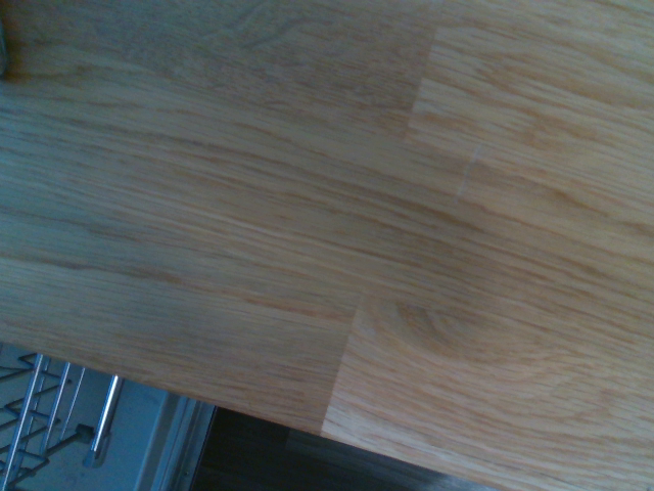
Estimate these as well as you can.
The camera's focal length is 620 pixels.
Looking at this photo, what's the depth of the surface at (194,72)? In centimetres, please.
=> It's 24.4 centimetres away.
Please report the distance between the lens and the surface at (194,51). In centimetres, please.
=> The surface at (194,51) sits about 24.4 centimetres away.
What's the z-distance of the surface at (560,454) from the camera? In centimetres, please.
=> Maybe 24.8 centimetres.
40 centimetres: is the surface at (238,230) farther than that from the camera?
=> No.
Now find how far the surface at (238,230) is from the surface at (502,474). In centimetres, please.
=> It's about 14.3 centimetres.
